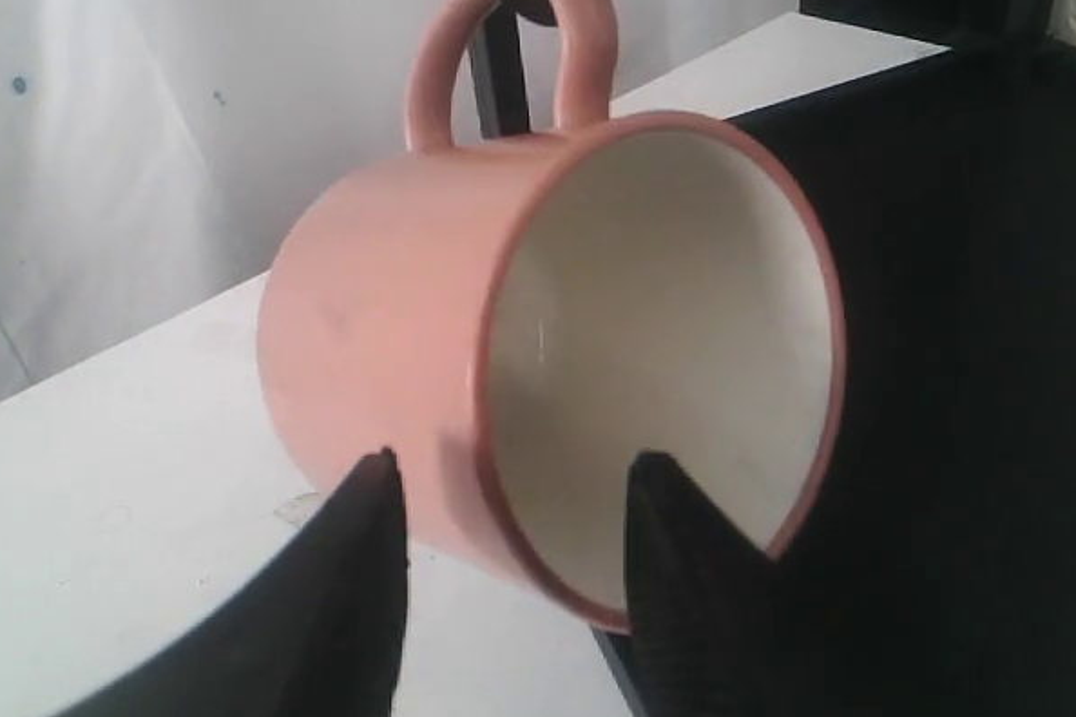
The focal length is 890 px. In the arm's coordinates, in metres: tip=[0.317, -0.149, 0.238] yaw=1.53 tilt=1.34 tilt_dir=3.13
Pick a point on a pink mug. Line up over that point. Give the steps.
Pink mug: pixel (700, 337)
Spot straight below the gripper: (522, 555)
Error right in the image: about 0.036 m
Error up in the image: about 0.066 m
Image right, in the arm's axes = (cos(yaw), sin(yaw)) = (cos(1.53), sin(1.53)) = (0.041, 0.999)
Image up, in the arm's axes = (-sin(yaw), cos(yaw)) = (-0.999, 0.041)
Move = error right * image right + error up * image up = 0.036 * (0.041, 0.999) + 0.066 * (-0.999, 0.041) = (-0.064, 0.039) m
New position = tip + move = (0.317, -0.149) + (-0.064, 0.039) = (0.253, -0.110) m
Distance to move = sqrt((-0.064)^2 + 0.039^2) = 0.075 m
Already lined up (within 0.02 m)? 0.075 >= 0.02, so no
